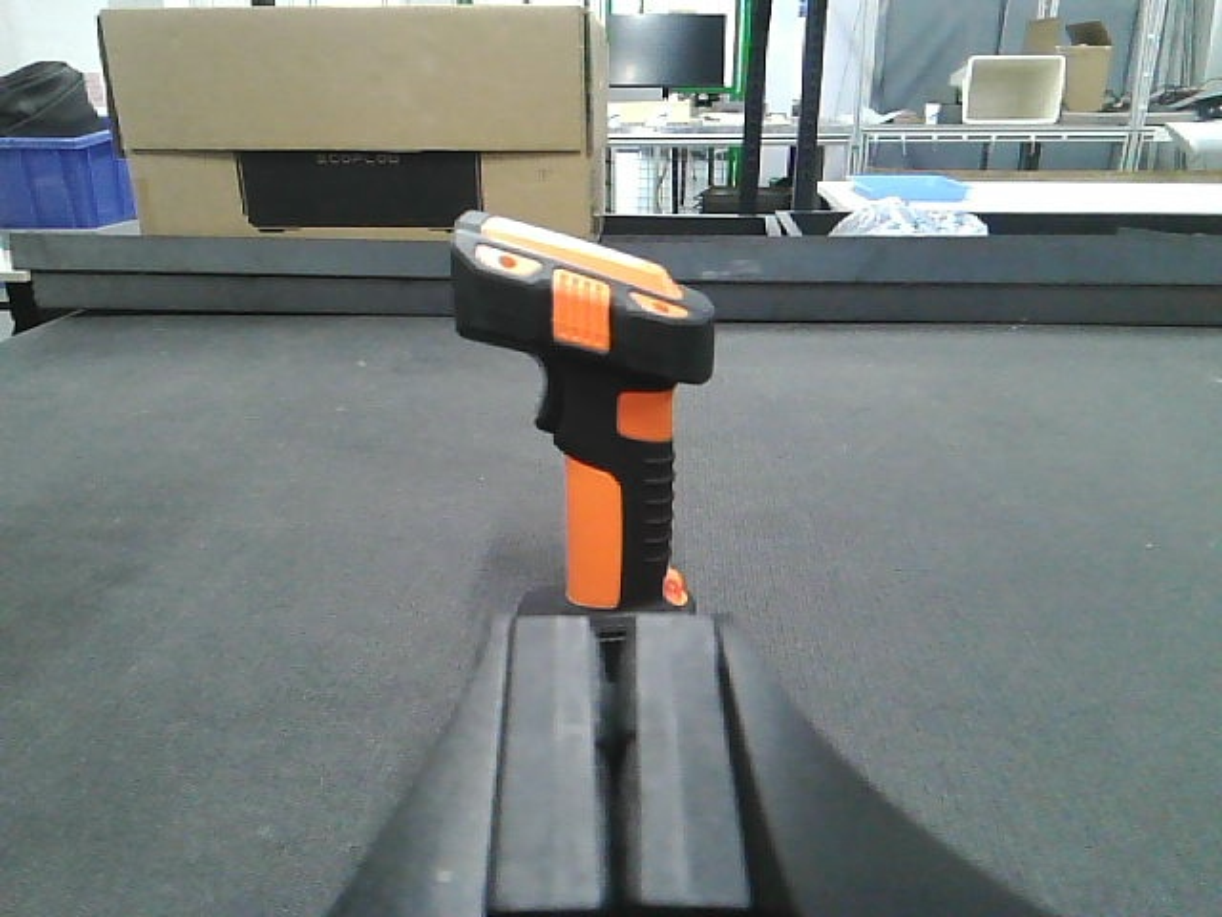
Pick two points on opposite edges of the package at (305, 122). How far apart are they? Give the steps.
True size ≈ 48.5 cm
Endpoints: (117, 122), (604, 122)
Size in the image = 604 - 117 = 487 px
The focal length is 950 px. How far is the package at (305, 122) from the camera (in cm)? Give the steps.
Depth = focal length · true size / size in the image = 950 · 48.5 / 487 = 94.6 cm
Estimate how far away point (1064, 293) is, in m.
0.925
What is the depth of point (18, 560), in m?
0.498
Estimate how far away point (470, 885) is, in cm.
7.3
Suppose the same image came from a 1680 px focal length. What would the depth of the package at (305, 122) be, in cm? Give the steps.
Depth = focal length · true size / size in the image = 1680 · 48.5 / 487 = 167.3 cm
